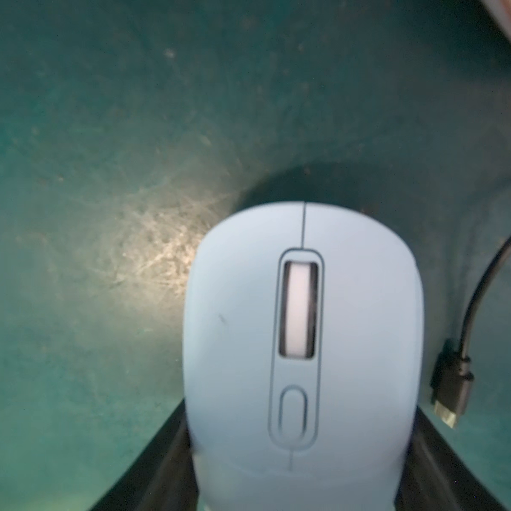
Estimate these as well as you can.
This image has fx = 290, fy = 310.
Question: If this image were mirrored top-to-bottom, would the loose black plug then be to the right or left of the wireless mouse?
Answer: right

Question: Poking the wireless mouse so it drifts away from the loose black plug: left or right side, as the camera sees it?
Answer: right

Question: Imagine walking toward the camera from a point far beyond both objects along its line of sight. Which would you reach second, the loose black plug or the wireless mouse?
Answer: the wireless mouse

